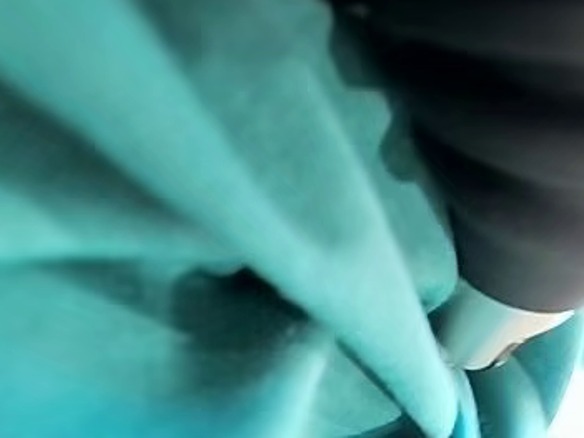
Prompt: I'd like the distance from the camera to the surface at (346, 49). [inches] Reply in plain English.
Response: 2.7 in from the camera.

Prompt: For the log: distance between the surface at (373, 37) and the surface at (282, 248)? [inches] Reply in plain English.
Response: Roughly 1.2 in in a straight line.

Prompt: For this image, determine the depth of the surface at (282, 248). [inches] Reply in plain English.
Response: Close to 2.5 in.

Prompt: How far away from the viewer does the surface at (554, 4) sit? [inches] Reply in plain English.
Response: About 2.2 in.

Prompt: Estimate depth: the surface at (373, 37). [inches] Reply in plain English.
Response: The camera is 2.9 in from the surface at (373, 37).

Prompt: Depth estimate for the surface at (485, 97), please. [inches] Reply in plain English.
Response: The depth is 2.8 in.

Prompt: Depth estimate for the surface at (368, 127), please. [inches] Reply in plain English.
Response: It's about 2.8 in away.

